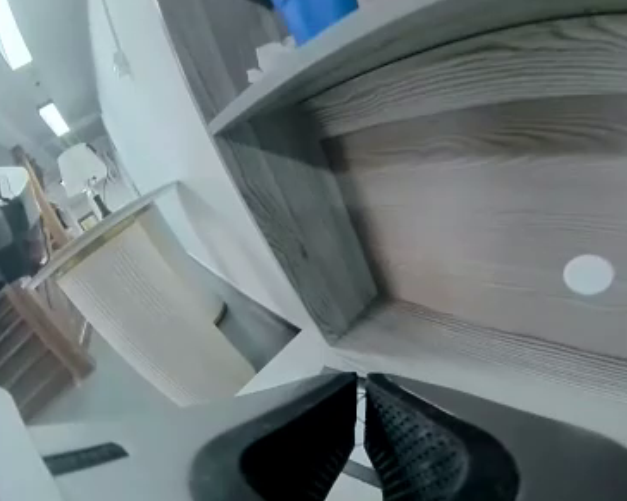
### Calculate the distance from the spot at (336, 290) to the spot at (567, 260).
(A) 54 cm
(B) 183 cm
(C) 29 cm
(D) 100 cm
(C)

### i need the depth for the spot at (336, 290)
(A) 118 cm
(B) 67 cm
(C) 38 cm
(C)

### Out of the spot at (567, 260) and the spot at (336, 136), which is closer in?
(A) the spot at (567, 260)
(B) the spot at (336, 136)
(A)

### how far between the spot at (426, 176) and the spot at (336, 136)
(A) 20 cm
(B) 12 cm
(B)

